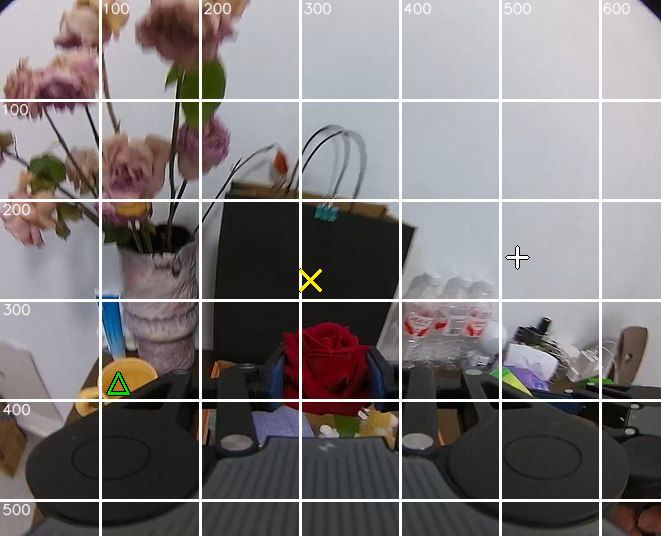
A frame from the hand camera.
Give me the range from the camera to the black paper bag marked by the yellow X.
The depth is 0.421 m.

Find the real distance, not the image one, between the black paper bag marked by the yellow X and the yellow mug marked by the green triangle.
It's about 0.341 m.

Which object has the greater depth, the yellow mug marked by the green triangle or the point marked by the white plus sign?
The point marked by the white plus sign is further away.

